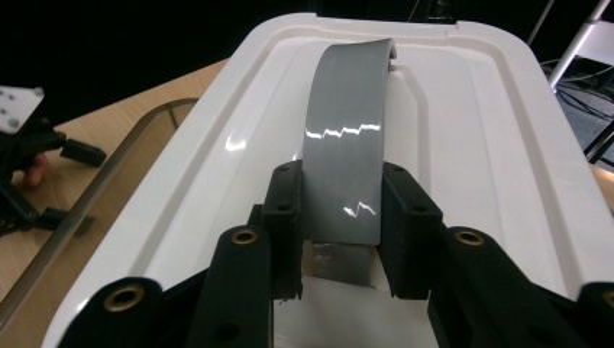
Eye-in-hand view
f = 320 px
- how much further is the point at (471, 36) than the white lid near (471, 145) from the cam
A: 0.057 meters B: 0.037 meters
- A
- From this vantage point, how far off is the point at (448, 100)?
A: 0.048 meters B: 0.291 meters C: 0.088 meters D: 0.160 meters
- D
- Identify whichever of the point at (540, 148) and the point at (543, 238) lies farther from the camera.
A: the point at (540, 148) B: the point at (543, 238)
- A
- How far does the point at (445, 18) lie from the point of view of this shot?
A: 15.788 meters B: 1.669 meters C: 7.465 meters D: 3.529 meters
- B
- Range to the point at (41, 181)?
A: 0.125 meters B: 0.593 meters C: 0.210 meters D: 0.353 meters
- D
- The point at (579, 90): less than 3 meters from camera?
A: Yes B: No
- A
